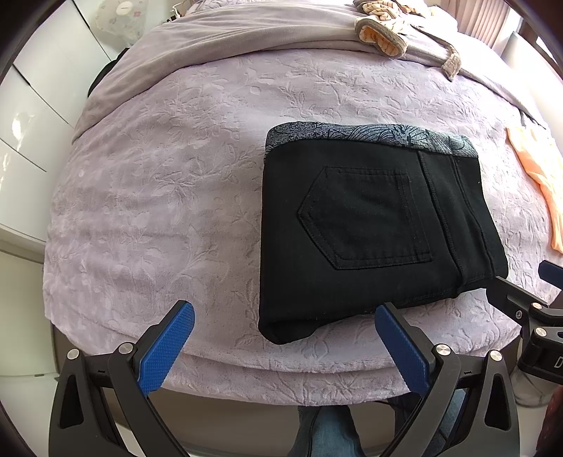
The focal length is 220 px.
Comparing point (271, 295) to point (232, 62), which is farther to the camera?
point (232, 62)

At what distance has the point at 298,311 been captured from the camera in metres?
0.146

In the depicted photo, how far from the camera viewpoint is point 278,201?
178mm

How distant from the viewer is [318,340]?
18.4cm

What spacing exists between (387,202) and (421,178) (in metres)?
0.055

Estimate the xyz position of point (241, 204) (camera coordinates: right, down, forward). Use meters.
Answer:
(-0.045, -0.038, 0.232)

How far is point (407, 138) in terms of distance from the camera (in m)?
0.186

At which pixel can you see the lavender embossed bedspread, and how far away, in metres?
[158, 210], 0.241 metres

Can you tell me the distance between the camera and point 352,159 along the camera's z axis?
0.605 feet

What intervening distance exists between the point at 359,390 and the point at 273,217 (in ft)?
0.609

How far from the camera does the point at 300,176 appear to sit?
18.2cm

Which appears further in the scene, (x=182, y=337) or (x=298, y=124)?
(x=298, y=124)

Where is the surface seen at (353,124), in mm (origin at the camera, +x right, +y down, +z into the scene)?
(97, -157, 258)

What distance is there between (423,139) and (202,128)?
0.287 m

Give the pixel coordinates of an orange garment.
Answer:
[542,183]

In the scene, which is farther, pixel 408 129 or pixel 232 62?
pixel 232 62

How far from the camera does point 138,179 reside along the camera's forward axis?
0.259 meters

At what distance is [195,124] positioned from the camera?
0.896 feet

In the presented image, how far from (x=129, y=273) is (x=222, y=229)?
138 mm
